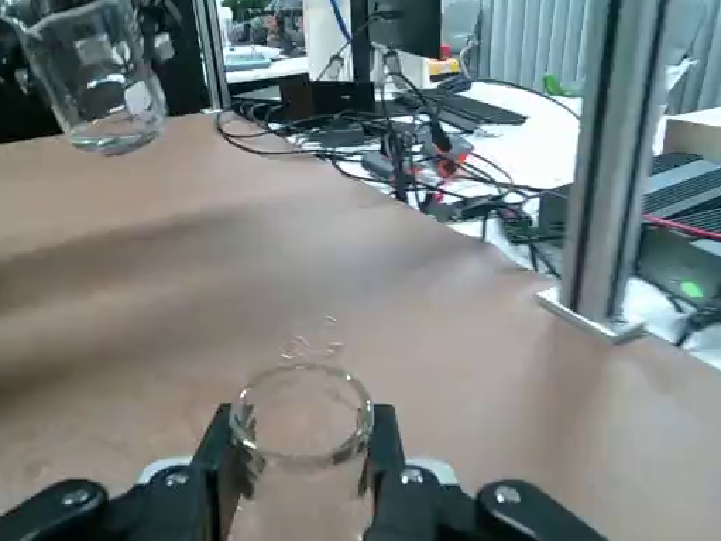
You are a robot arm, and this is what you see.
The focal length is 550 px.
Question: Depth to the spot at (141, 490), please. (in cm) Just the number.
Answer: 10.8

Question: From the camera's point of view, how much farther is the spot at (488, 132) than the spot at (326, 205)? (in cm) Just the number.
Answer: 25.8

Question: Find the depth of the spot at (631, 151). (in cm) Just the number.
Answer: 39.0

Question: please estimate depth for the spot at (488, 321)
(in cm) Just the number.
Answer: 47.2

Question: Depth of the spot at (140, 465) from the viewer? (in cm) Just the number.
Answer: 34.3

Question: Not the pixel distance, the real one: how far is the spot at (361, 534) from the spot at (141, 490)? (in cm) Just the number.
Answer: 7.1

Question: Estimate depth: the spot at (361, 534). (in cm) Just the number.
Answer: 15.5

